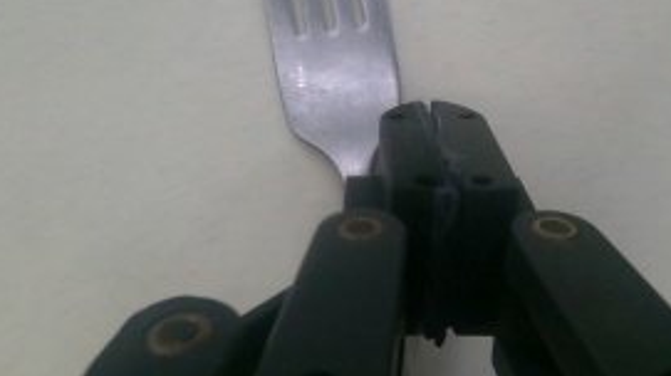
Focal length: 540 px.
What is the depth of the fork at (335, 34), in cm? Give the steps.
Physical size ~ 2.4 cm
Opposite edges: (270, 45), (390, 26)
Size in the image = sqrt((390 - 270)**2 + (45 - 26)**2) = 121 px
Depth = focal length * physical size / size in the image = 540 * 2.4 / 121 = 10.7 cm
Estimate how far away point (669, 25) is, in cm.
11.3
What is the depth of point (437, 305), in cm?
8.6
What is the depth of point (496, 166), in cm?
8.5
